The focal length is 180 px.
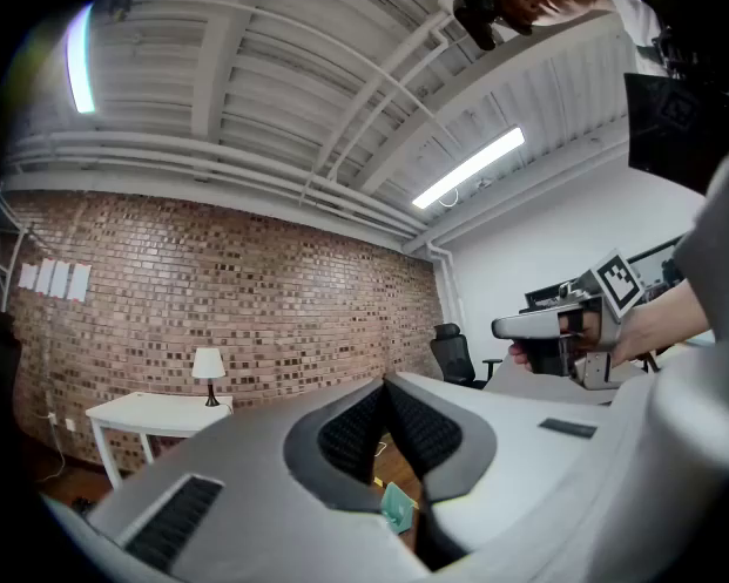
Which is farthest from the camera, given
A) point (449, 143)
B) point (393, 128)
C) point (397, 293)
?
point (397, 293)

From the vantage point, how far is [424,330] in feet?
7.84

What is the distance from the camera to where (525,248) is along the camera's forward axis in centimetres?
176.4

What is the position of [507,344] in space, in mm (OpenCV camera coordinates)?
(1885, 711, 1886)

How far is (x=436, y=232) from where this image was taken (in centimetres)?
213.9

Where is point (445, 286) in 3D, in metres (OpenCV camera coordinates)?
(1.367, -0.079, 2.815)

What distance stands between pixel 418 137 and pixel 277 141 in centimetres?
123.0

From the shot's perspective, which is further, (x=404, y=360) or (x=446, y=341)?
(x=404, y=360)

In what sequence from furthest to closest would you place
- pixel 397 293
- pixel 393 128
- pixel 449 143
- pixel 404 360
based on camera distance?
1. pixel 397 293
2. pixel 404 360
3. pixel 449 143
4. pixel 393 128

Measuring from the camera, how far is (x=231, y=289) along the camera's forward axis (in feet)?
3.94

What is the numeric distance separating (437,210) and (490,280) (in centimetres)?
129.7

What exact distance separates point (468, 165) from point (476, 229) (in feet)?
4.85

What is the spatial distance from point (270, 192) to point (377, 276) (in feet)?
4.92

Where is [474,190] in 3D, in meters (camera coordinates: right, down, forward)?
(1.501, -1.395, 1.974)

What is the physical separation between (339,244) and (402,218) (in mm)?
800

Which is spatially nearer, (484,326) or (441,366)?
(441,366)

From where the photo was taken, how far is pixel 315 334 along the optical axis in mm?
1513

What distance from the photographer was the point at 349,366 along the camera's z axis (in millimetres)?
1612

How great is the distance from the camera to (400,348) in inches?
80.54

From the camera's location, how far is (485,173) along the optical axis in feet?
5.36

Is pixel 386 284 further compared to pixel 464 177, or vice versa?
pixel 386 284

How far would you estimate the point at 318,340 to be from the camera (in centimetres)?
151.4

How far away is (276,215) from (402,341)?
1.97 metres
